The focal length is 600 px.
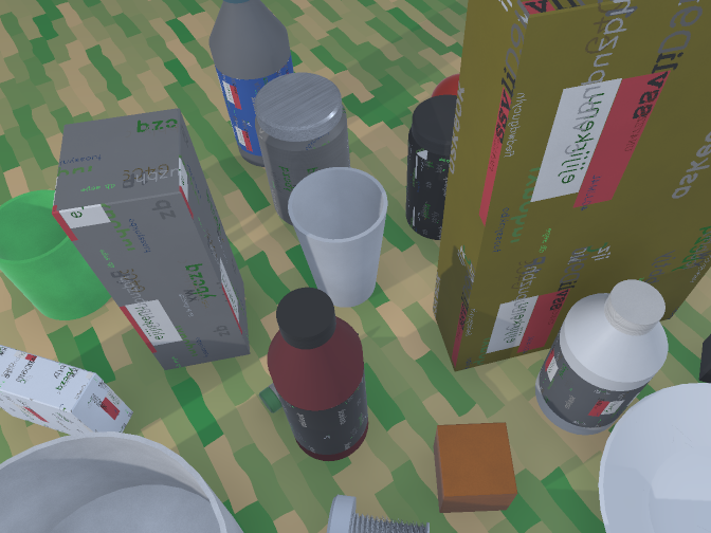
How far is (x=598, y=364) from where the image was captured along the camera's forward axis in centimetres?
35.1

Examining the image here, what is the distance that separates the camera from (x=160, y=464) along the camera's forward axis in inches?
14.71

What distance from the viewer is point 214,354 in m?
0.47

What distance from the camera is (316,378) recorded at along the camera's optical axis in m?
0.32

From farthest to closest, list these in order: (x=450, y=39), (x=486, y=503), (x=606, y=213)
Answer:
(x=450, y=39) > (x=486, y=503) > (x=606, y=213)

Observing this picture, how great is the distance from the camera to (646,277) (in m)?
0.40

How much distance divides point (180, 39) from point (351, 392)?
1.795 ft

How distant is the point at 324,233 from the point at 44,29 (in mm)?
509

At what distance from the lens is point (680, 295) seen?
0.44 meters

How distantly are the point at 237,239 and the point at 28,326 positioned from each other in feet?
0.60

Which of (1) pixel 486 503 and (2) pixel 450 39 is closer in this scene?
(1) pixel 486 503

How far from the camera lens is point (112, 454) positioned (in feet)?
1.20

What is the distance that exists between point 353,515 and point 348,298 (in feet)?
0.55

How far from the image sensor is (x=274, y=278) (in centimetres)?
51.6

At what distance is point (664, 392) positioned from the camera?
41.4 centimetres

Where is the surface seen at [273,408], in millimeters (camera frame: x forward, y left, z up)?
(435, 59, -103)

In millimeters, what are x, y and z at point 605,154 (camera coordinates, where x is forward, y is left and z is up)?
(285, -121, 54)

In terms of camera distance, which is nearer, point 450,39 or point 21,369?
point 21,369

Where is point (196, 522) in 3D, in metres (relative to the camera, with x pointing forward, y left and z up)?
(0.401, 0.106, -0.171)

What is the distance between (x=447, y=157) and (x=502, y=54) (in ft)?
0.67

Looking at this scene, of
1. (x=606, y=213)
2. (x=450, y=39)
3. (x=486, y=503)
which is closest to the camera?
(x=606, y=213)

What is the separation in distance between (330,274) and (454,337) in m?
0.10
